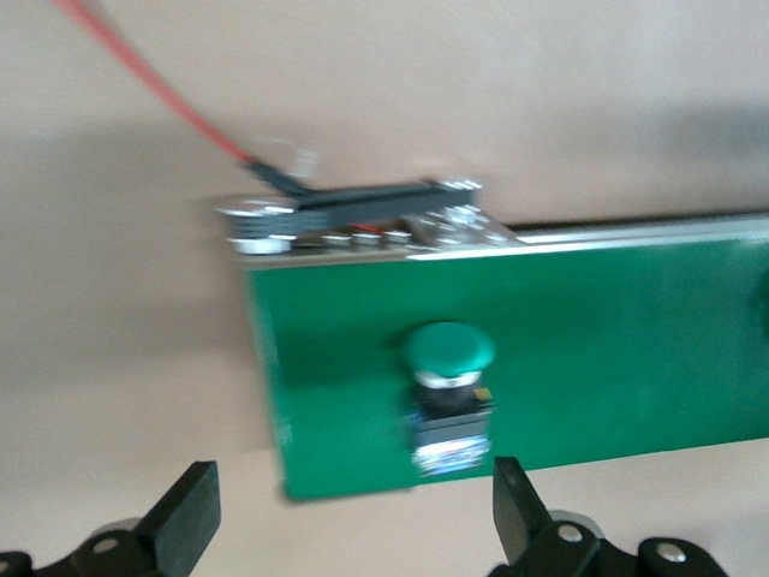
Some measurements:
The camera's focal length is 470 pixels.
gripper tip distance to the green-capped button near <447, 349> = 3 inches
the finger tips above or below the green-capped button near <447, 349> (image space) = below
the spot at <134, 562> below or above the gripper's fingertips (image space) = below
